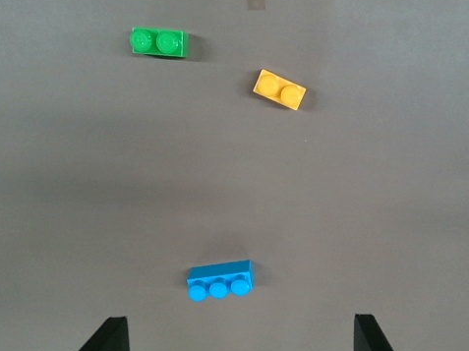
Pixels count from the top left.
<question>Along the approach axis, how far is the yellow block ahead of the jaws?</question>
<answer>Approximately 0.330 m.</answer>
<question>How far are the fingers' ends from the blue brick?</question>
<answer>Approximately 0.410 m.</answer>
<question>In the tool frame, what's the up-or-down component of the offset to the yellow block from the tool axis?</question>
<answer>0.150 m up.</answer>
